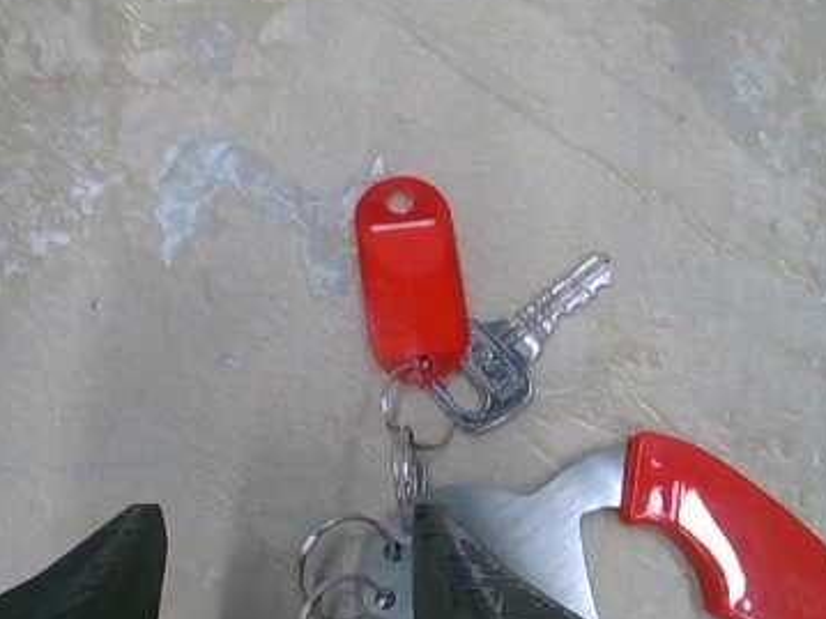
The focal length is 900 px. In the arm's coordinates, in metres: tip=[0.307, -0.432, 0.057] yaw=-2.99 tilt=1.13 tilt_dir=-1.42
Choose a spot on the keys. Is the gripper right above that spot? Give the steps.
Keys: pixel (521, 344)
Going straight down, the gripper lands at: (294, 554)
Gap right in the image ≈ 0.050 m
Gap up in the image ≈ 0.046 m
Image right, in the arm's axes = (cos(yaw), sin(yaw)) = (cos(-2.99), sin(-2.99)) = (-0.989, -0.151)
Image up, in the arm's axes = (-sin(yaw), cos(yaw)) = (0.151, -0.989)
Move = gap right × image right + gap up × image up = 0.050 × (-0.989, -0.151) + 0.046 × (0.151, -0.989) = (-0.043, -0.053) m
New position = tip + move = (0.307, -0.432) + (-0.043, -0.053) = (0.264, -0.485) m
Distance to move = √((-0.043)² + (-0.053)²) = 0.068 m
Lined up (within 0.02 m)? 0.068 ≥ 0.02, so no
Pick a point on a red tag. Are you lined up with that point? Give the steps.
Red tag: pixel (410, 272)
Going straight down, the gripper lands at: (294, 554)
Gap right in the image ≈ 0.024 m
Gap up in the image ≈ 0.061 m
Image right, in the arm's axes = (cos(yaw), sin(yaw)) = (cos(-2.99), sin(-2.99)) = (-0.989, -0.151)
Image up, in the arm's axes = (-sin(yaw), cos(yaw)) = (0.151, -0.989)
Move = gap right × image right + gap up × image up = 0.024 × (-0.989, -0.151) + 0.061 × (0.151, -0.989) = (-0.015, -0.064) m
New position = tip + move = (0.307, -0.432) + (-0.015, -0.064) = (0.292, -0.496) m
Distance to move = √((-0.015)² + (-0.064)²) = 0.066 m
Lined up (within 0.02 m)? 0.066 ≥ 0.02, so no
